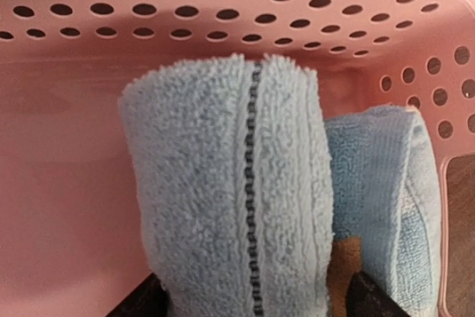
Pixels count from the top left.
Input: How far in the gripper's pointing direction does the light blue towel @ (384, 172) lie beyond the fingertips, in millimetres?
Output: 10
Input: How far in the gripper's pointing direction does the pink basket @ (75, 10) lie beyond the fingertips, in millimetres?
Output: 30
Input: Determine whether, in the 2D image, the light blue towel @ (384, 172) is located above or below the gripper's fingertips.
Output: Above
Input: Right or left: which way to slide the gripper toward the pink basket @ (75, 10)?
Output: left
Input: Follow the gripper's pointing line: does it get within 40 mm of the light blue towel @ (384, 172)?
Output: No
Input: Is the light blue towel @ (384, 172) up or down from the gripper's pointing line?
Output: up
